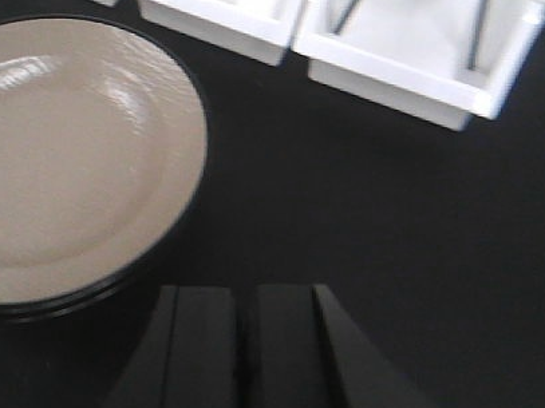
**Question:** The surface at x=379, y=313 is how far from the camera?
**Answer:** That's 17.9 inches.

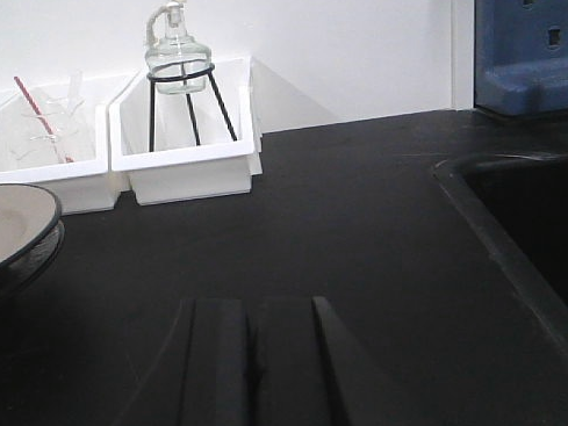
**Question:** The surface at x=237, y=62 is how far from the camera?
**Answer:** That's 30.5 inches.

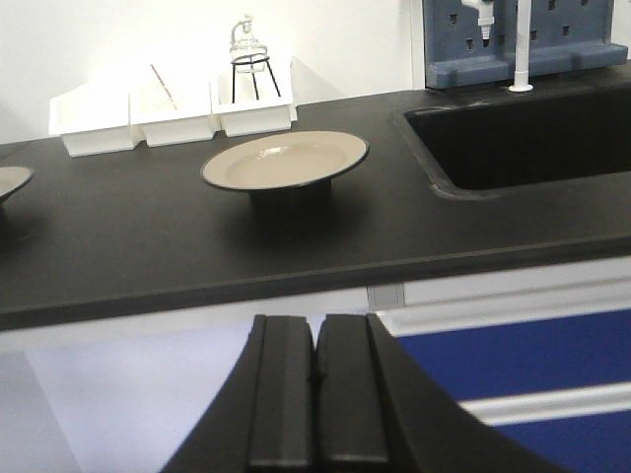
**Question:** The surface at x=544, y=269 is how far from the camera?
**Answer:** That's 19.4 inches.

